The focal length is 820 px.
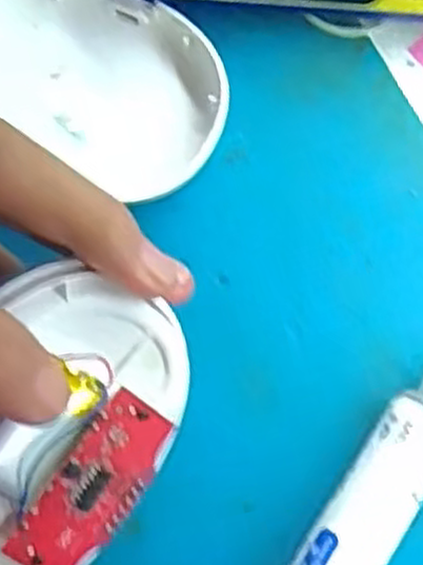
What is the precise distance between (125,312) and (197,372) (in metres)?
0.04

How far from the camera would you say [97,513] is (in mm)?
195

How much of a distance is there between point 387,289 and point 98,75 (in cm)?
11.4

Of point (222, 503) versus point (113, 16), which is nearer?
point (222, 503)

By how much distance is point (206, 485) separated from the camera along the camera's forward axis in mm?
221

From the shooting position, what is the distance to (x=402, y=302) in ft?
0.76

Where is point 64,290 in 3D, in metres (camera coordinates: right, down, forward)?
(-0.033, 0.002, 0.186)

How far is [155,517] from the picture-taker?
0.22 meters

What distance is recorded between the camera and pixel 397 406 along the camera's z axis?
210mm

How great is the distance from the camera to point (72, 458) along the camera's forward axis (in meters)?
0.19

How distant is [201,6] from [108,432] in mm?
125

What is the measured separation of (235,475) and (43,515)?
0.182 feet

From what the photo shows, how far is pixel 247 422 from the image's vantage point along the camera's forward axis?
225mm

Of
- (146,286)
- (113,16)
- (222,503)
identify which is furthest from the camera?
(113,16)

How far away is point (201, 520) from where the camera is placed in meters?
0.22

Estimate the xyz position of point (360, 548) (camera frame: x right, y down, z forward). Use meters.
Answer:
(0.035, 0.062, 0.201)

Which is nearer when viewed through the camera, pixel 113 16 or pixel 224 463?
pixel 224 463

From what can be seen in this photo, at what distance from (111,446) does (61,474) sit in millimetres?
13

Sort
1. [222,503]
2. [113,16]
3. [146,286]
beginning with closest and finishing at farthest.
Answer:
1. [146,286]
2. [222,503]
3. [113,16]

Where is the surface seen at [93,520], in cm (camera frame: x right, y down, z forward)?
(-2.7, 5.4, 19.5)

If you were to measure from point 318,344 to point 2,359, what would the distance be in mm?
97

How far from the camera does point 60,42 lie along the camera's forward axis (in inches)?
10.08
